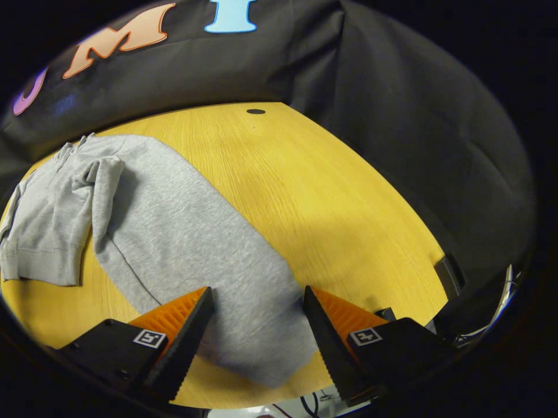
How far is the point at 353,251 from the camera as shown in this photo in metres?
0.197

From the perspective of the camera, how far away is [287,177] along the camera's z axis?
27.5 cm

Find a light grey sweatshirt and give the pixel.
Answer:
(54, 215)

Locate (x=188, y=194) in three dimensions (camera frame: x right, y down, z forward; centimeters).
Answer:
(-11.2, -2.1, 21.0)

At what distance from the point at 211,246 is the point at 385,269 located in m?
0.198

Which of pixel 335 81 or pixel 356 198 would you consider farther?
pixel 335 81

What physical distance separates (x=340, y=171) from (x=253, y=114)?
340mm

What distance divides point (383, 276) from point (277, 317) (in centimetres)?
13.2

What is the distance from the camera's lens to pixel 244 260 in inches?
6.56

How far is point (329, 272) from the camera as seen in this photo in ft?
0.576

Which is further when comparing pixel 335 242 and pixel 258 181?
pixel 258 181

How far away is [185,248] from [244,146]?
245mm

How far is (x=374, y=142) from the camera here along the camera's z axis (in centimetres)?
60.7

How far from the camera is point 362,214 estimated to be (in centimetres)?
24.3

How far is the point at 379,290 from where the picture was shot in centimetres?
16.6

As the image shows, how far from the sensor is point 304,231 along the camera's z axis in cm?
20.8

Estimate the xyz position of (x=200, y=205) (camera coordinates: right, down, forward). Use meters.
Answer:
(-0.091, -0.005, 0.203)

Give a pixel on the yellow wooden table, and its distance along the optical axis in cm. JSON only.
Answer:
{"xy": [338, 197], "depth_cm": 26.1}

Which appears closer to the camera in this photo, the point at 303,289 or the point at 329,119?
the point at 303,289
